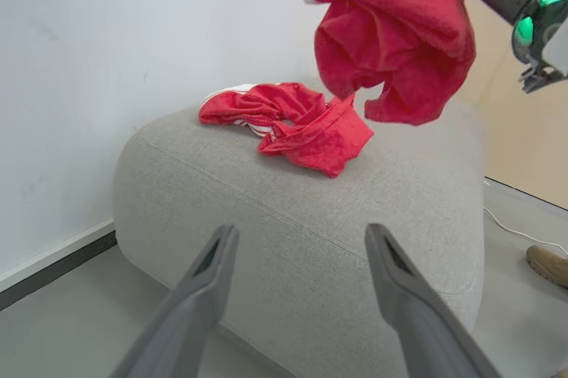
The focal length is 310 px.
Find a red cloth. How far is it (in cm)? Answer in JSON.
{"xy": [393, 36], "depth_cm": 21.3}
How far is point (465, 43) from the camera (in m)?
0.202
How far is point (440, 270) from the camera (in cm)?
36.0
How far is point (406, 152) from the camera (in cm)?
51.5
